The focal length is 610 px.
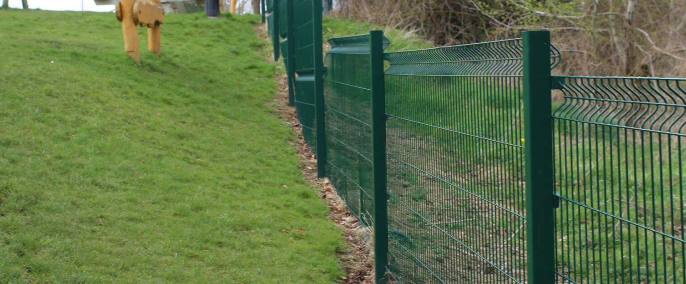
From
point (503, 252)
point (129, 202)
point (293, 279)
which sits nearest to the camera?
point (503, 252)

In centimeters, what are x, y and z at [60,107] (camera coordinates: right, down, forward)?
(-311, -38, 686)

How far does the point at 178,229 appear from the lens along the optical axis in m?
4.75

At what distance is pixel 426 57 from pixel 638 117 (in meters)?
1.77

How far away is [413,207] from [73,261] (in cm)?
214

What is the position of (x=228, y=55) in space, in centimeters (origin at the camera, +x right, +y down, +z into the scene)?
(-222, -168, 1200)

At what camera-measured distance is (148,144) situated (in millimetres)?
6615

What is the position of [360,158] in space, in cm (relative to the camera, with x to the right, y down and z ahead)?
(14, 14, 511)

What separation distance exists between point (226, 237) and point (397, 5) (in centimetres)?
1226

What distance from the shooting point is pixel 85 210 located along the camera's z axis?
4.67 meters

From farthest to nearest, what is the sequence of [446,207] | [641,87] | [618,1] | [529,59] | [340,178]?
[618,1]
[340,178]
[446,207]
[529,59]
[641,87]

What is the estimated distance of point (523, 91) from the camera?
219 cm

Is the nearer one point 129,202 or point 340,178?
point 129,202

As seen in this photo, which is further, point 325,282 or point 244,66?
point 244,66

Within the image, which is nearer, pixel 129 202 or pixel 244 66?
pixel 129 202

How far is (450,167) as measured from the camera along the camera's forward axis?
308 cm

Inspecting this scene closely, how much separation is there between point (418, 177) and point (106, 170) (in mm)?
3230

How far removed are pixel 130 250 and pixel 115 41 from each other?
808cm

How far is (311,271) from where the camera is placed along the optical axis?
4490 mm

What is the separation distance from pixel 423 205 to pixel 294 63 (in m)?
6.15

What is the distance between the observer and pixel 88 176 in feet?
17.5

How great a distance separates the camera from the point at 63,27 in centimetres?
1227

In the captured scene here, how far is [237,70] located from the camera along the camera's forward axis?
1111 centimetres
